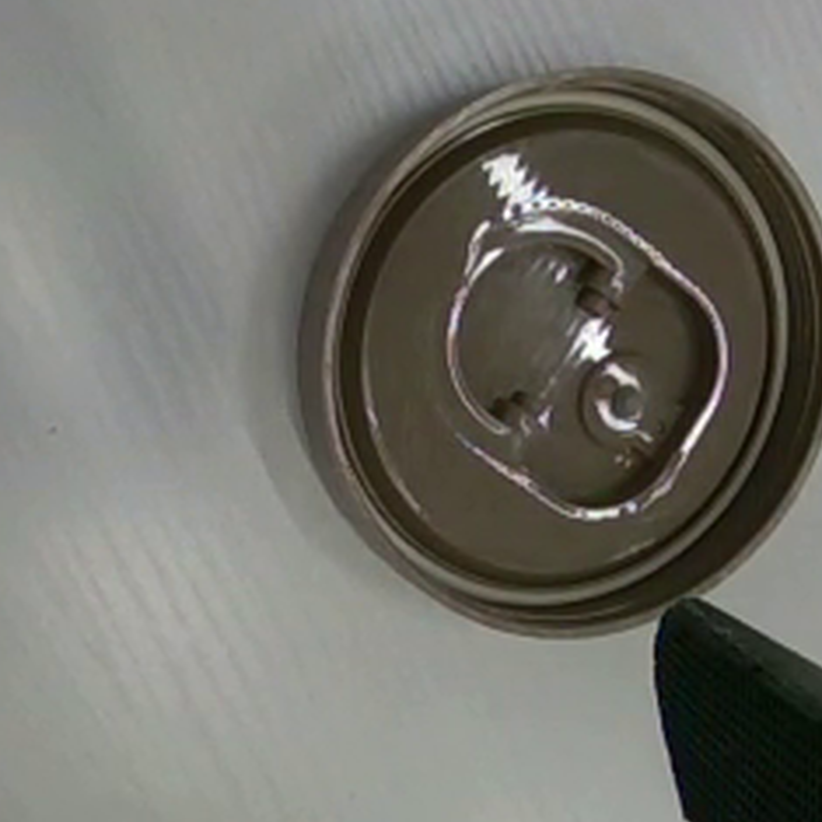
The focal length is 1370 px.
Could you tell me the width of the lid @ (568, 341), in inches? Answer in JSON. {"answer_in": 4.5}
